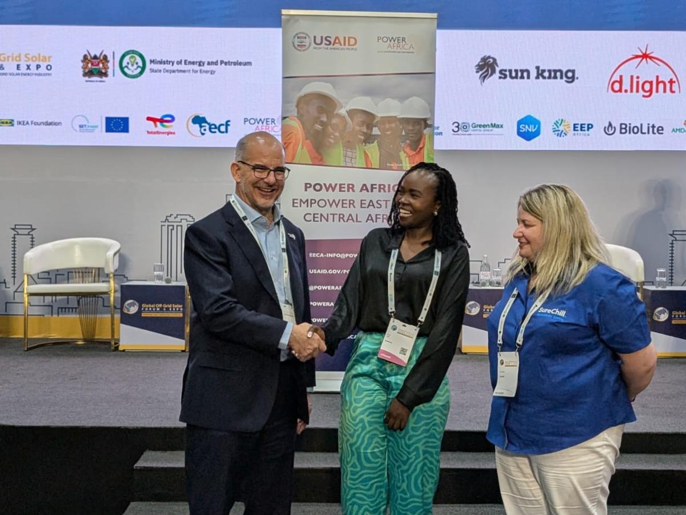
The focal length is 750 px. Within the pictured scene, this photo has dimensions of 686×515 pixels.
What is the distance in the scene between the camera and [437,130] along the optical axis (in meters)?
6.69

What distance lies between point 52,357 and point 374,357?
4.48m

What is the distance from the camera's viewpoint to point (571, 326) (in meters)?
2.03

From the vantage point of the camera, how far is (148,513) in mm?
3361

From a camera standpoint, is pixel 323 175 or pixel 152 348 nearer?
pixel 323 175

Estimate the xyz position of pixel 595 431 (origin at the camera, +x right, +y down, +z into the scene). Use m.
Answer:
(0.69, 0.47, 2.03)

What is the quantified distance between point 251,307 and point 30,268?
4.76m

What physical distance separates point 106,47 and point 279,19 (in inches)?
61.2

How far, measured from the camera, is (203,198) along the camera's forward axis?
6949 millimetres

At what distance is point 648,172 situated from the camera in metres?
6.93

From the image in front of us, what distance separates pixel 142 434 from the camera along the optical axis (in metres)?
3.70

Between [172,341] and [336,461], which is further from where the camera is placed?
[172,341]

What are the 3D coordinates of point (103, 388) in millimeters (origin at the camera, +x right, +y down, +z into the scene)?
(-1534, 841, 4781)

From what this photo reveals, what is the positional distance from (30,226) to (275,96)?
2.61 meters

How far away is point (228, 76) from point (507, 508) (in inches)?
203

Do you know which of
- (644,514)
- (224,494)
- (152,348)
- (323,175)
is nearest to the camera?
(224,494)

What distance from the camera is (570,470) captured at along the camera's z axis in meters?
2.04

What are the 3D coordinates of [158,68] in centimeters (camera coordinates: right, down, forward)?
(-162, -166, 657)

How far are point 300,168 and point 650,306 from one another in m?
3.61

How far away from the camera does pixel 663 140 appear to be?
6.71 m

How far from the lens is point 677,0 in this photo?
6719 millimetres

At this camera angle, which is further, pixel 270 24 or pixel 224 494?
pixel 270 24

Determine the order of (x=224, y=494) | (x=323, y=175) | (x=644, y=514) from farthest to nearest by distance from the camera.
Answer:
(x=323, y=175) > (x=644, y=514) > (x=224, y=494)
